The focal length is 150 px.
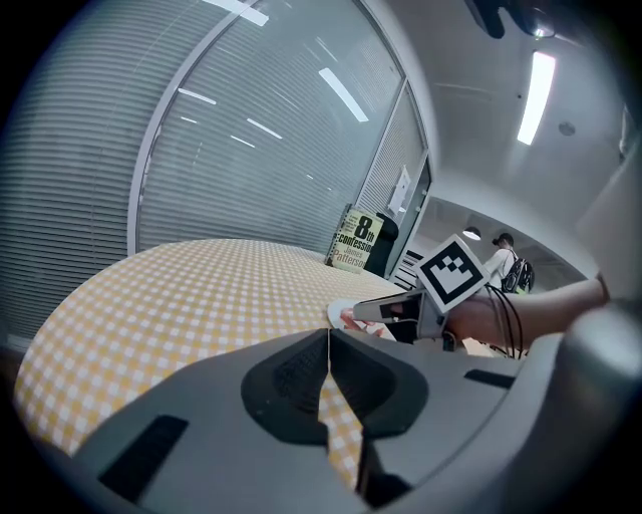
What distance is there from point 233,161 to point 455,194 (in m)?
3.235

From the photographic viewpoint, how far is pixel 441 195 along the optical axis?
222.2 cm

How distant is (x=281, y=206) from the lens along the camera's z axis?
66.1cm

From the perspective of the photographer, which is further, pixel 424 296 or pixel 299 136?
pixel 299 136

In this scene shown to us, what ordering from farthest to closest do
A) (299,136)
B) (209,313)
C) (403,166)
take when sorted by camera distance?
1. (403,166)
2. (299,136)
3. (209,313)

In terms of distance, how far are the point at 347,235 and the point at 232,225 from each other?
458 millimetres

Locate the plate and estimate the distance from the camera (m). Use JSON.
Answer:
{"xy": [337, 313], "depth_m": 0.284}

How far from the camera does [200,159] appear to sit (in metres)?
0.365

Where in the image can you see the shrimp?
[359, 324]

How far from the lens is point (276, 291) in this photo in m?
0.292

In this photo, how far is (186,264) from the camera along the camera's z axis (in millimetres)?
237

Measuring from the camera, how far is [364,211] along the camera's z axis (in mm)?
556

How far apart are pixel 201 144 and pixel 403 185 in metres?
1.708

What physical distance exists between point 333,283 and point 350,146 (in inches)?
31.61

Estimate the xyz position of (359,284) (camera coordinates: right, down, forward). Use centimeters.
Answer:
(13.0, 9.8, 51.8)

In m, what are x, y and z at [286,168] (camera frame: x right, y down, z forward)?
(-0.156, -0.384, 0.592)

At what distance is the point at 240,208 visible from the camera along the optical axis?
0.538 metres

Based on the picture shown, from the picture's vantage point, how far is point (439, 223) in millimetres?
3019

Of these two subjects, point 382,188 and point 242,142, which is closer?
point 242,142
